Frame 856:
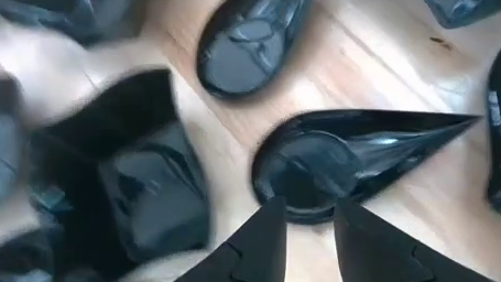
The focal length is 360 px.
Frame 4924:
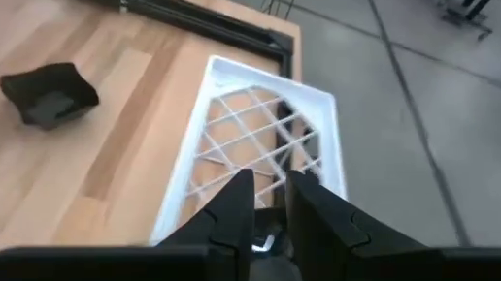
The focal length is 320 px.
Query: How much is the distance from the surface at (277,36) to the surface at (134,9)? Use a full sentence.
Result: A straight line from the surface at (277,36) to the surface at (134,9) would be 287 mm long.
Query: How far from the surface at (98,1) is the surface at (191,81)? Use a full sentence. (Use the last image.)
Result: In the real scene, the surface at (191,81) and the surface at (98,1) are separated by 239 mm, point to point.
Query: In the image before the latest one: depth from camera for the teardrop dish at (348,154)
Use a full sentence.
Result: The image puts the teardrop dish at (348,154) at a depth of 157 mm.
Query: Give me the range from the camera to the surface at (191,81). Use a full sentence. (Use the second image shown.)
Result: Seen from the camera, the surface at (191,81) lies at a depth of 507 mm.
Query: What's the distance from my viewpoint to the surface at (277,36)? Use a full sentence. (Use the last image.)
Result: From where the picture was taken, the surface at (277,36) is about 651 mm away.
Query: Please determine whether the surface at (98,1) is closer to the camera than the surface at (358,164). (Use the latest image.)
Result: Yes.
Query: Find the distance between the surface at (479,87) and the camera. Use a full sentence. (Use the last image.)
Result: The depth at the surface at (479,87) is 2811 mm.
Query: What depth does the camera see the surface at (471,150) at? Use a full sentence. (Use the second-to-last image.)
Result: The image puts the surface at (471,150) at a depth of 145 mm.
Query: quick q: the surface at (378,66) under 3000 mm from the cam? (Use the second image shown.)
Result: Yes.
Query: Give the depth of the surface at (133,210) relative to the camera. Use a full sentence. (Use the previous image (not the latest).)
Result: From the lens, the surface at (133,210) is about 189 mm away.
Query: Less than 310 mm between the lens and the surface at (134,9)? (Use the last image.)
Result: No.
